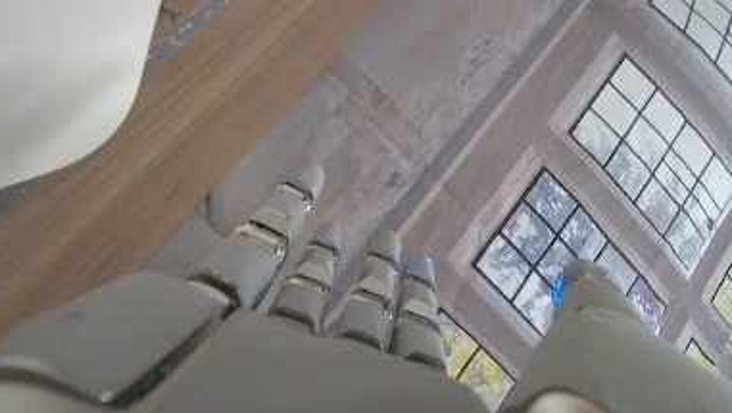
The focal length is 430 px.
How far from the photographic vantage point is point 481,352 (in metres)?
0.52

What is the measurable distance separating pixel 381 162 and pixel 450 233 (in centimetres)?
12.3

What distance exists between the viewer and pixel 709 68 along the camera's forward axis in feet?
2.29

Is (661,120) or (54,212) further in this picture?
(661,120)

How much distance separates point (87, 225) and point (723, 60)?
0.93 meters

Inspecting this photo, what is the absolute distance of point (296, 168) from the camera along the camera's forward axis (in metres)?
0.54

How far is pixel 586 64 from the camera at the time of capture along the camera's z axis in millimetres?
638

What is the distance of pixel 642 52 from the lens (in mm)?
667

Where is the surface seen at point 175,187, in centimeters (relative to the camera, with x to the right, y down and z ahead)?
(-18.1, -1.6, 42.1)

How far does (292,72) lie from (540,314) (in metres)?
0.42

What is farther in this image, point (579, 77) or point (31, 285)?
point (579, 77)

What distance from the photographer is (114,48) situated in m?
0.20

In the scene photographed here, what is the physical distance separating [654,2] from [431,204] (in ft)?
1.73

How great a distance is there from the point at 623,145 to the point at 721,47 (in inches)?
11.87

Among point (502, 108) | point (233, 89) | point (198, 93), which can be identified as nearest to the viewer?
point (198, 93)

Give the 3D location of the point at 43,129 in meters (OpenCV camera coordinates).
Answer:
(-0.141, -0.030, 0.197)

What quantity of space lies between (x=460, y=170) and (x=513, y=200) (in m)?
0.08

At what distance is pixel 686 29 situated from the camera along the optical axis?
27.99 inches

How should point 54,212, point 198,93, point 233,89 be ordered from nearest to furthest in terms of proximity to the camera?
point 54,212, point 198,93, point 233,89

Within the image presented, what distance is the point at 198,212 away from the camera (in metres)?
0.51

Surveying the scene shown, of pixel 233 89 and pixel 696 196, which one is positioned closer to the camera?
pixel 233 89

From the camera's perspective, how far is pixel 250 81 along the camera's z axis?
16.00 inches

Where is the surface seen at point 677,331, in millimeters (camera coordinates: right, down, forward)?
(464, 172, 603)
